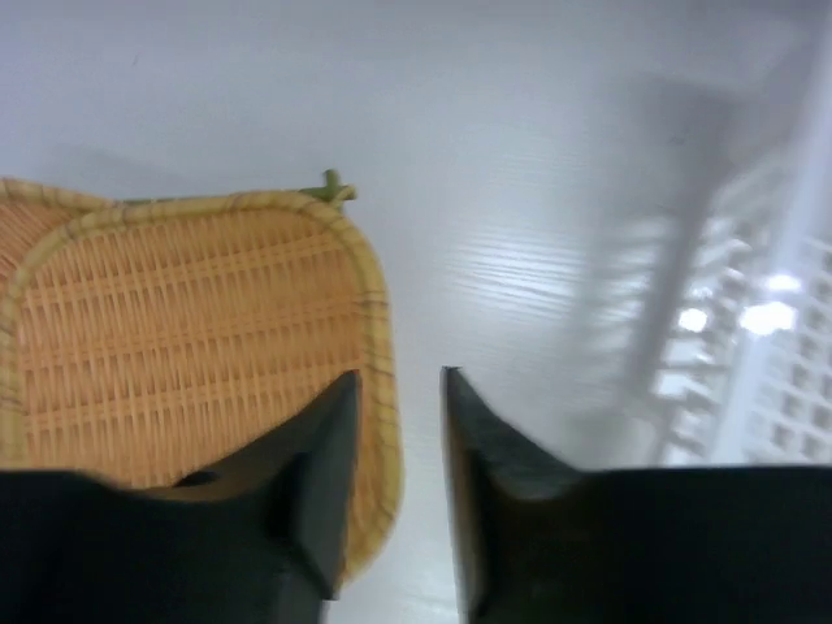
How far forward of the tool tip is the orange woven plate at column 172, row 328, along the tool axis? about 2.9 in
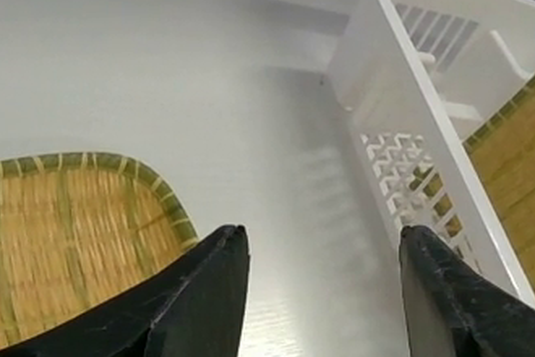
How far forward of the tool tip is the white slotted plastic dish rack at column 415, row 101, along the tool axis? about 10.6 in
